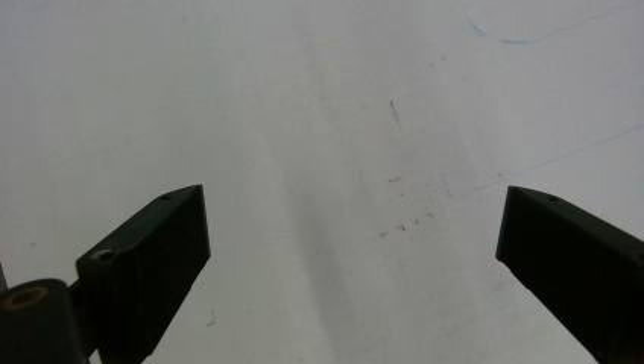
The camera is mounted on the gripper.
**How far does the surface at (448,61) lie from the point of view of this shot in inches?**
7.8

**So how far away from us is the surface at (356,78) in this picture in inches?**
7.7

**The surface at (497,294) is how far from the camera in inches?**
7.3

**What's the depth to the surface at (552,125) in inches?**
7.7

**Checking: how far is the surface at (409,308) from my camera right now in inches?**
7.3

